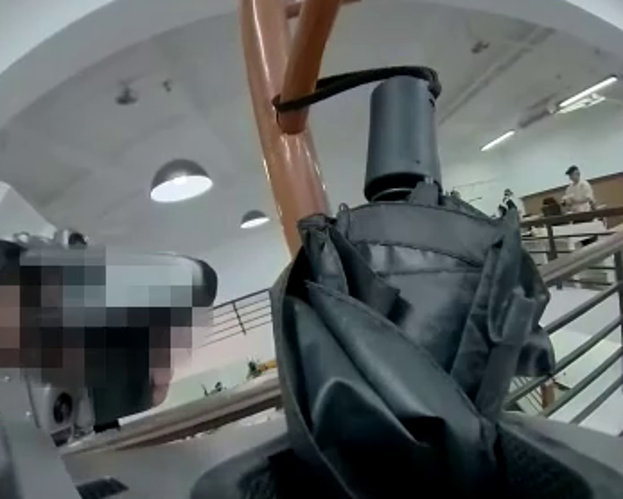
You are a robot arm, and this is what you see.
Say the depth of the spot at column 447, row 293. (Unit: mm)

About 82 mm.

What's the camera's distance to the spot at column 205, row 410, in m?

The depth is 0.743 m.

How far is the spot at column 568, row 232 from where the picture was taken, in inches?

Its depth is about 92.8 in.

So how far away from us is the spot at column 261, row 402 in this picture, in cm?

Approximately 72.5 cm.

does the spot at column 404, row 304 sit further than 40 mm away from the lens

yep

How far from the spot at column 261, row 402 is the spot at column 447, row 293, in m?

About 0.788 m, straight-line.

